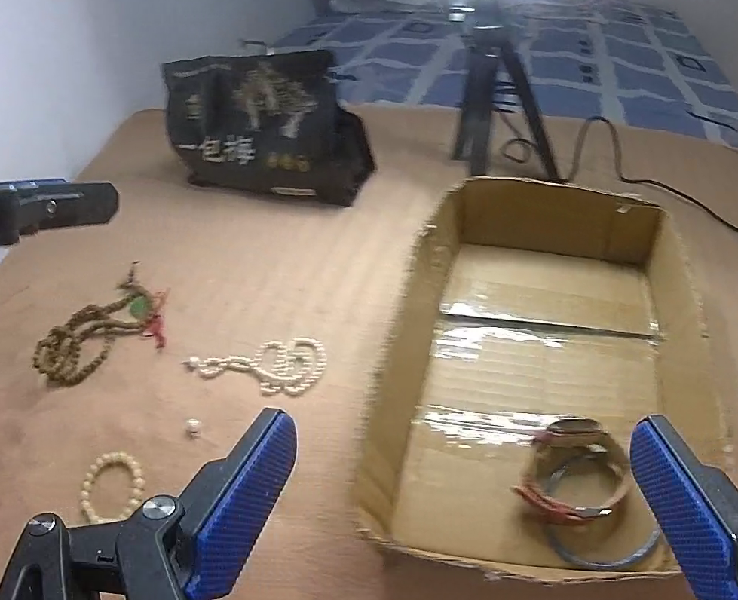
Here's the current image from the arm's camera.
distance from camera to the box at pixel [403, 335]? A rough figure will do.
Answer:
The box at pixel [403, 335] sits about 26 cm away.
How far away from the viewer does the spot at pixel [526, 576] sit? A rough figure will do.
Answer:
Maybe 15 cm.
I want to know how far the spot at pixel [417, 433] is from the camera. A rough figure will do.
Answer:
The spot at pixel [417, 433] sits about 27 cm away.
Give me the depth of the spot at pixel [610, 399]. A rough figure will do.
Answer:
It's 26 cm away.
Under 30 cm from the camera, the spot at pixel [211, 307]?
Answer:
no
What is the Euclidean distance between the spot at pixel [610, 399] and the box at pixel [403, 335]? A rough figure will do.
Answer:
It's about 14 cm.
